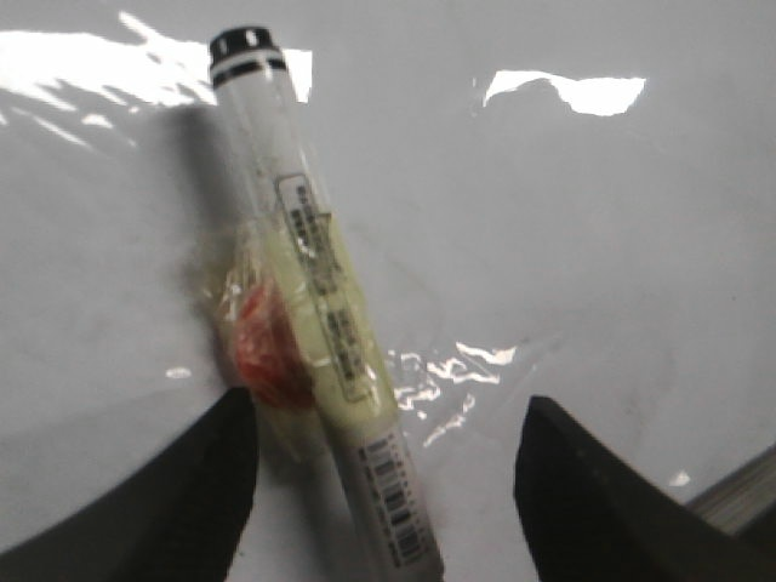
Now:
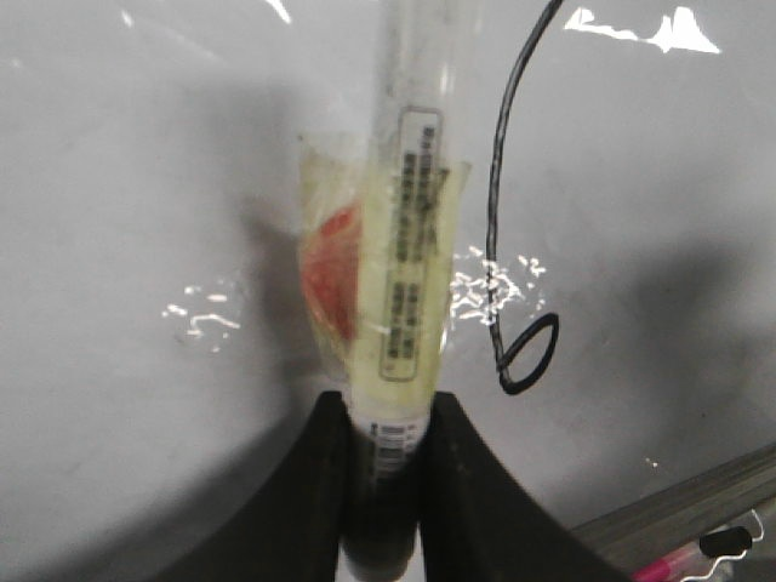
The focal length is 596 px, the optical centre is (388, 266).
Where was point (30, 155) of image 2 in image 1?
out of view
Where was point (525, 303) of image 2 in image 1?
hidden
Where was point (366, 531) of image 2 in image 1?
moved
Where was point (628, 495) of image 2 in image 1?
out of view
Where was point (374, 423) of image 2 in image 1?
moved
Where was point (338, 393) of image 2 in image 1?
on the gripper
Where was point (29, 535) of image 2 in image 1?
out of view
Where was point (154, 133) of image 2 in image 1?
out of view
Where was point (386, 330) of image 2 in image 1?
moved
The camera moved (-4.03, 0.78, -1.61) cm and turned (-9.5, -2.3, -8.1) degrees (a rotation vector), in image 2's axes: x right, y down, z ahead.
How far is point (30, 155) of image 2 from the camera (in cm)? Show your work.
Same point in image 1: out of view, so can't triangulate
Estimated depth ≈ 10.5 cm
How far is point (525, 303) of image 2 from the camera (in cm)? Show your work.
Same point in image 1: hidden, so can't triangulate
Estimated depth ≈ 16.8 cm
